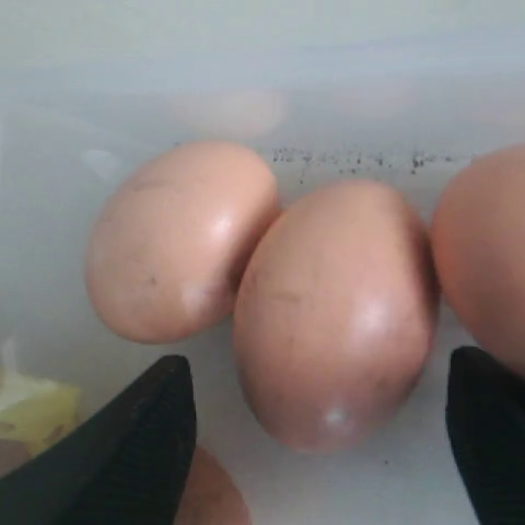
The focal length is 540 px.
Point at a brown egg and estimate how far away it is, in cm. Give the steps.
Position in the image: (335, 311)
Edges: (315, 193), (355, 443)
Span in the image = √((355 - 315)² + (443 - 193)²) = 253 px
Physical span ≈ 5.0 cm
Depth = focal length · physical span / span in the image = 540 · 5.0 / 253 = 10.7 cm
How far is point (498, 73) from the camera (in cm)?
13.2
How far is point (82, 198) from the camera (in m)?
0.186
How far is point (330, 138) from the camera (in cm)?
14.9
